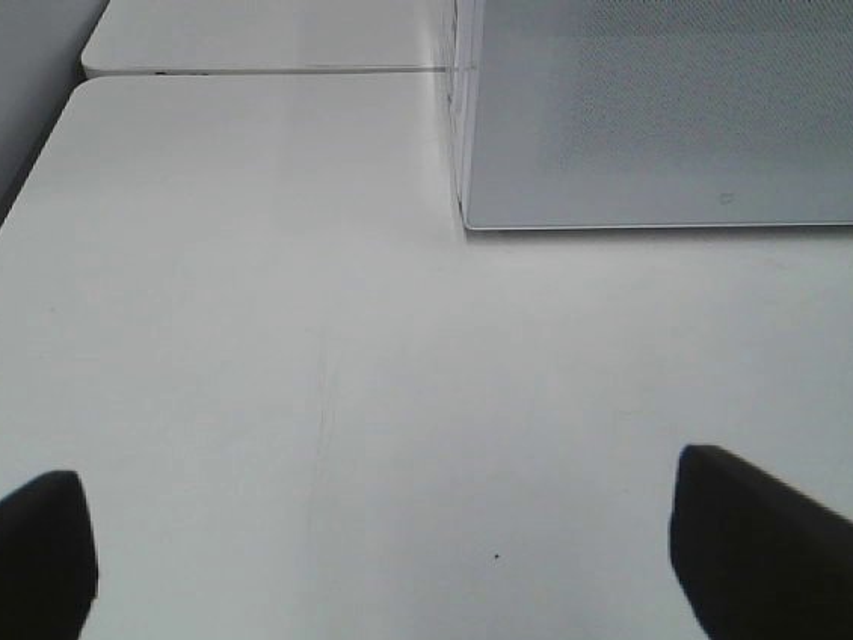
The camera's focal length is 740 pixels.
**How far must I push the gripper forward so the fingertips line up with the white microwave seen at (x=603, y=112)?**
roughly 38.1 centimeters

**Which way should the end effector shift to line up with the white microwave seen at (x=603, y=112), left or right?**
right

